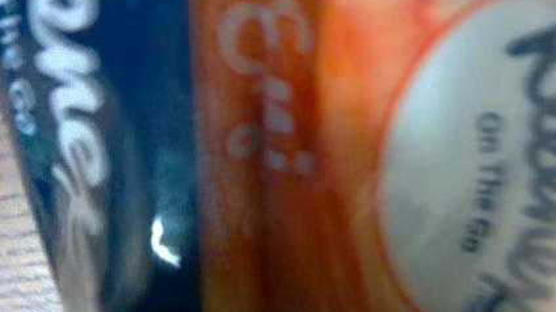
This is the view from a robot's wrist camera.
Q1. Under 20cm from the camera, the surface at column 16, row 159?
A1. Yes

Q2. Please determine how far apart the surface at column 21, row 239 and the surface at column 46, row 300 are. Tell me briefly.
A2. Best guess: 2.0cm.

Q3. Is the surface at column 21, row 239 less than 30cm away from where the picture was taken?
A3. Yes

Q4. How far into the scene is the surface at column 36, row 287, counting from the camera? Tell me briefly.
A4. Somewhere near 12.4cm.

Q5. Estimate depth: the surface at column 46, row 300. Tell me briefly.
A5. 12.5cm or so.

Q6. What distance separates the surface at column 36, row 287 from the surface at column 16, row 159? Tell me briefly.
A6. Just about 3.8cm.

